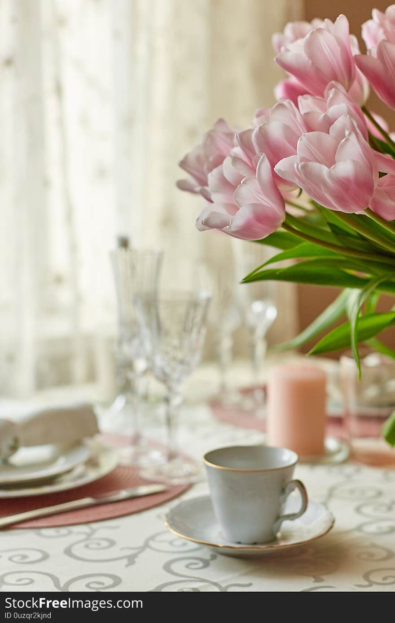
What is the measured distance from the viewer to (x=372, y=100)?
8.28 feet

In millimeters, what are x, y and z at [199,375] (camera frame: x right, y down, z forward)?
(4, 150, 1758)

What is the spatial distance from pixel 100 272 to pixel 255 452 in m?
1.39

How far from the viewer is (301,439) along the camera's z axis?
41.0 inches

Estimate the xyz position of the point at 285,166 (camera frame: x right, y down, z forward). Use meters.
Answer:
(0.06, -0.11, 0.55)

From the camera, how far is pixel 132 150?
6.90ft

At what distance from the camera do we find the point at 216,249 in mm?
2410

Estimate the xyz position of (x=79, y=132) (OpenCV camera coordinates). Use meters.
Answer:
(-0.32, -0.49, 2.06)

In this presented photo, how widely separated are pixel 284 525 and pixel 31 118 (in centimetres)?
138

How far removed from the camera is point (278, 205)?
570mm

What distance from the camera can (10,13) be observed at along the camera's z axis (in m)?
1.80

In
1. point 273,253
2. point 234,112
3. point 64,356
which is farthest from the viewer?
point 234,112

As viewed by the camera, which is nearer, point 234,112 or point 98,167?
point 98,167

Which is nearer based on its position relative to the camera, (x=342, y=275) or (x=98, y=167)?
(x=342, y=275)

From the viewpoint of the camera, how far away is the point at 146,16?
2.12 m

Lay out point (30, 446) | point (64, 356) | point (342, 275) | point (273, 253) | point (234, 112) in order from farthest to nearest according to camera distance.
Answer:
point (234, 112), point (64, 356), point (273, 253), point (30, 446), point (342, 275)

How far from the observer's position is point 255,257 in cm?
135

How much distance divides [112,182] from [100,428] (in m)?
1.04

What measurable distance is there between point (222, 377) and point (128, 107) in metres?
0.97

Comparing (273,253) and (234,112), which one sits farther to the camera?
(234,112)

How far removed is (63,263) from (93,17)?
2.21 feet

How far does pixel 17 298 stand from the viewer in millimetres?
1861

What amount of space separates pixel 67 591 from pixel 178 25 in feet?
6.36
